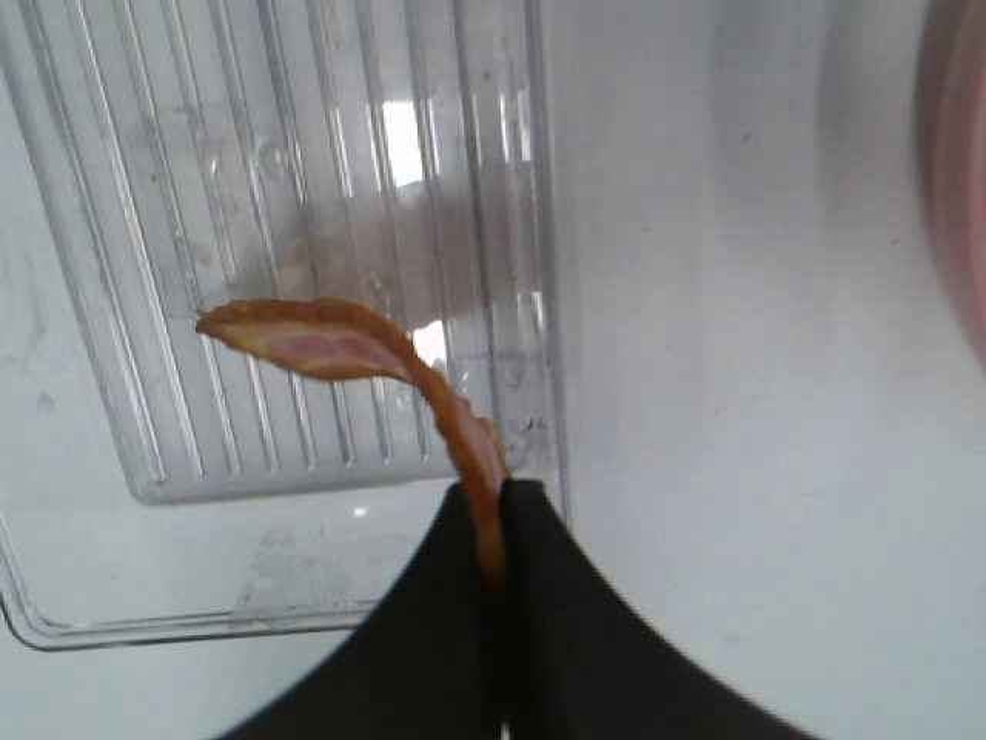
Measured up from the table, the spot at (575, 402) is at 0mm.
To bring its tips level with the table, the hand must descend 90mm.
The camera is 193mm above the table.
